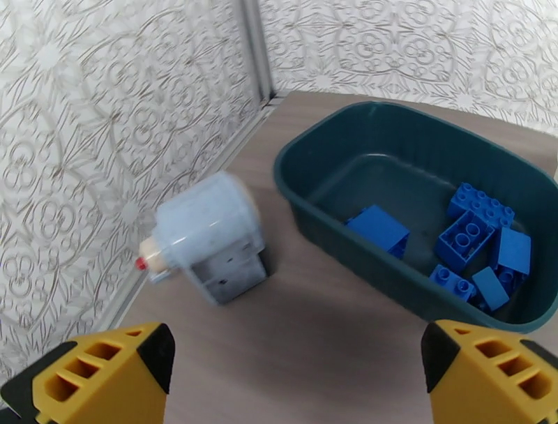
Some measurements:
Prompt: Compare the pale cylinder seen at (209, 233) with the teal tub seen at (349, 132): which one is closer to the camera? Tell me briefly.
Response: Closer: the pale cylinder

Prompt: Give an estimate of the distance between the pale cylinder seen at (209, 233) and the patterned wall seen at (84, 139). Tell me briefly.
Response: They're about 18cm apart.

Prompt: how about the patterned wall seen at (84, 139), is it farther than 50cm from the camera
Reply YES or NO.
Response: NO.

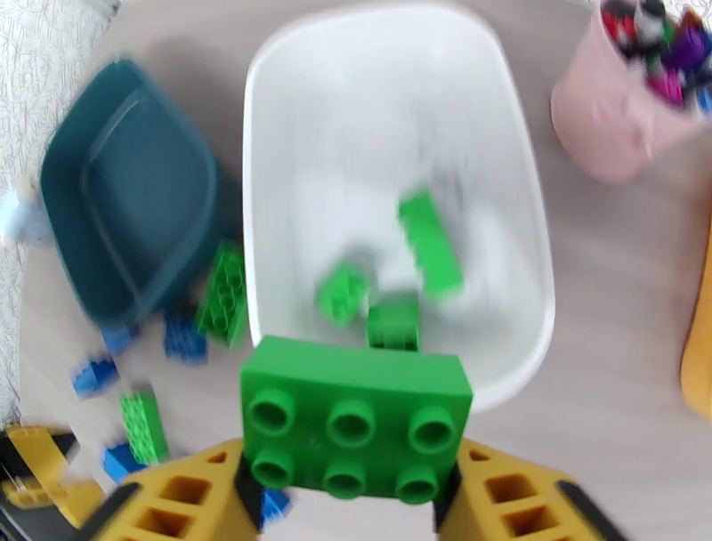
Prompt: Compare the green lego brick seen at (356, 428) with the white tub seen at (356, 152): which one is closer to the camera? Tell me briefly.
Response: Closer: the green lego brick

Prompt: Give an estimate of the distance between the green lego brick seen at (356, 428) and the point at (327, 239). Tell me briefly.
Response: They're about 20cm apart.

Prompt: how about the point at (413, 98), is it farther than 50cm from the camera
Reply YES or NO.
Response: NO.

